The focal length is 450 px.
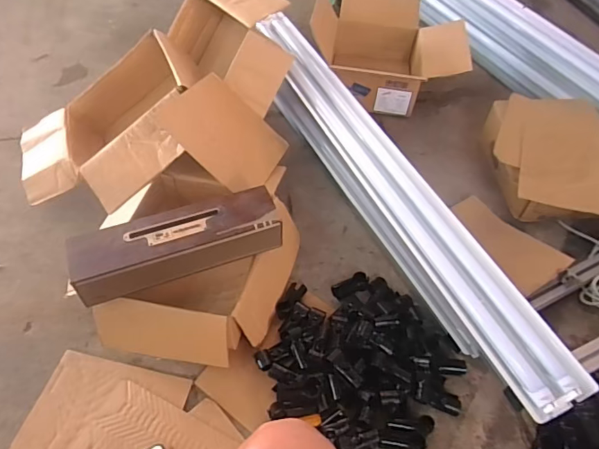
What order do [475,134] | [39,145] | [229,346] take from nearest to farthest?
[229,346], [39,145], [475,134]

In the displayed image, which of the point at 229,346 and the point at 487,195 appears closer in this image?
the point at 229,346

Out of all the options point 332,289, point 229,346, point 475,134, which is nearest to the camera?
point 229,346

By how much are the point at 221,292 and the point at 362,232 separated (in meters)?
0.38

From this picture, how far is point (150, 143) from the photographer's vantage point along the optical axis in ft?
3.34

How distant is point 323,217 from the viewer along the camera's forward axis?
113.7 centimetres

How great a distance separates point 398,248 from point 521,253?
35.2 centimetres

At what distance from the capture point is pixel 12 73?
1480 millimetres

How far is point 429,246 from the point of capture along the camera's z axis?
2.872ft

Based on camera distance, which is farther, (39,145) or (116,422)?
(39,145)

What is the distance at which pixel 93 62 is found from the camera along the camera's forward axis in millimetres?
1549

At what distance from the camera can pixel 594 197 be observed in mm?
1122

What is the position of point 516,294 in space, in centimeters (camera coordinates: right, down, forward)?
(37.4, 12.0, 78.5)

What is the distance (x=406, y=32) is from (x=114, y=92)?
102.6cm

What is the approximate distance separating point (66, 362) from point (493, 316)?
2.616 feet

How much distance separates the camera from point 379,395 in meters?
0.83

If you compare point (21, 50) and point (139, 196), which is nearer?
point (139, 196)

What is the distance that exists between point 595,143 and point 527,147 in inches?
6.58

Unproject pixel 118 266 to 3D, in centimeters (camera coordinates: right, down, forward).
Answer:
(-30.9, 7.2, 77.9)

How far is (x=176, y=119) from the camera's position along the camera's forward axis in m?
1.02

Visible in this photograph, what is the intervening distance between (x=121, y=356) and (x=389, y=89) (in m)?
1.05

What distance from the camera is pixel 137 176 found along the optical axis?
3.363 ft

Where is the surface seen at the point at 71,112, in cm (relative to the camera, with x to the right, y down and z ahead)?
(-59.9, -29.4, 119.6)
